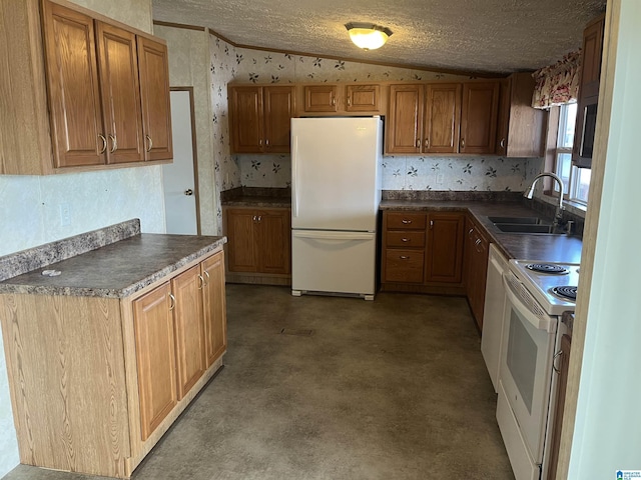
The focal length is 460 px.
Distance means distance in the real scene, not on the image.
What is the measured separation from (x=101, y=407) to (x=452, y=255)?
3.43 m

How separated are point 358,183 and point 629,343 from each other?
3375mm

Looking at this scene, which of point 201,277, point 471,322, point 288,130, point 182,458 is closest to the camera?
point 182,458

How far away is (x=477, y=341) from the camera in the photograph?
360 cm

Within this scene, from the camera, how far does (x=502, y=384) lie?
2.46 m

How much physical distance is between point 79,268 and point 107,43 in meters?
1.12

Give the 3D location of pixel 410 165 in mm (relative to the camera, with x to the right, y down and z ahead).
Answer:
(986, -821, 5094)

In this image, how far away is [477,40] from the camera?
10.7 ft

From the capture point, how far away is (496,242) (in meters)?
2.92

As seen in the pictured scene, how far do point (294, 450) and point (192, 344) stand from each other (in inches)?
31.7

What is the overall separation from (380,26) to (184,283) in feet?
7.12

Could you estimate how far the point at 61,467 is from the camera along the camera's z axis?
215cm

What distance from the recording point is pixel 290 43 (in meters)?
4.55

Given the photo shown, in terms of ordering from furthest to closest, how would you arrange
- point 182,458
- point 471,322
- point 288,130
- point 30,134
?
point 288,130 > point 471,322 > point 182,458 > point 30,134

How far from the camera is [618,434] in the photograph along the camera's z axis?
3.60 feet

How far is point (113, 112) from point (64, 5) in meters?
0.52

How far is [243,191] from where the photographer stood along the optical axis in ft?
17.7

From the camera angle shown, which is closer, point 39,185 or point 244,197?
point 39,185

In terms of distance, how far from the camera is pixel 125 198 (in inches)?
116

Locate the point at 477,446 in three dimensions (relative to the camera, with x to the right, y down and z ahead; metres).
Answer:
(0.79, 1.05, 2.34)

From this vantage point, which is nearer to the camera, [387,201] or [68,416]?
[68,416]

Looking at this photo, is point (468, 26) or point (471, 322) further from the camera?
point (471, 322)

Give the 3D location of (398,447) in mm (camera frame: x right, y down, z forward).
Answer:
(392, 1049, 2338)
